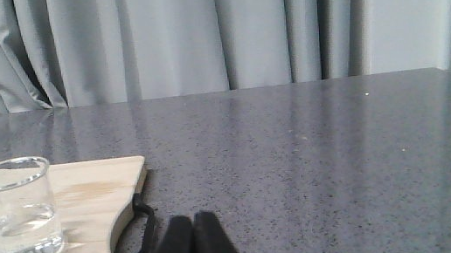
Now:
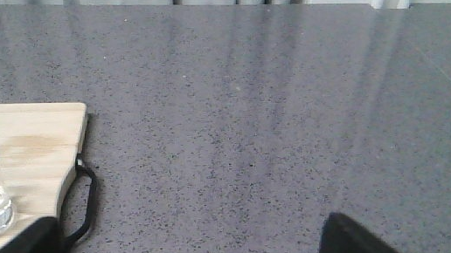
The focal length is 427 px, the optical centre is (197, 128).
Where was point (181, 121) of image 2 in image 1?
[245, 167]
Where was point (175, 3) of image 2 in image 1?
[231, 88]
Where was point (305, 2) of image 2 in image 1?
[364, 73]
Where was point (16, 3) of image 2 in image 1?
[84, 105]
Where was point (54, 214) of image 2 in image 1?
[107, 241]
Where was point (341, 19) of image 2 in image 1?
[407, 81]
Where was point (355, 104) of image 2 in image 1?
[443, 138]
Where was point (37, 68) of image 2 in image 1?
[99, 143]
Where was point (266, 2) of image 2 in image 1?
[323, 78]
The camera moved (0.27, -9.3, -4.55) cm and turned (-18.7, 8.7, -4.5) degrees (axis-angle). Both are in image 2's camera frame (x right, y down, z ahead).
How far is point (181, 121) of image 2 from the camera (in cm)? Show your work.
Match in image 1: (245, 167)
Lens distortion: small
Without the rotation = (245, 167) rotated by (18.7, -8.7, 4.5) degrees = (182, 27)
Parallax in y = 27 - 121 = -94 px
Pixels from centre = 27 - 128 = -101 px
Depth = (focal length * move down - pixels from centre * move ahead) / parallax = (427 * (-9.3) - (-101) * (-4.55)) / (-94) = (-3971.1 - 459.55) / (-94) = -4430.65 / (-94) = 47.1 cm
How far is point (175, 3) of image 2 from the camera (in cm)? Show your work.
Match in image 1: (231, 88)
Lens distortion: small
Without the rotation = (231, 88) rotated by (18.7, -8.7, 4.5) degrees = (175, -62)
Parallax in y = -62 - 3 = -65 px
Pixels from centre = -62 - 128 = -190 px
Depth = (focal length * move down - pixels from centre * move ahead) / parallax = (427 * (-9.3) - (-190) * (-4.55)) / (-65) = (-3971.1 - 864.5) / (-65) = -4835.6 / (-65) = 74.4 cm
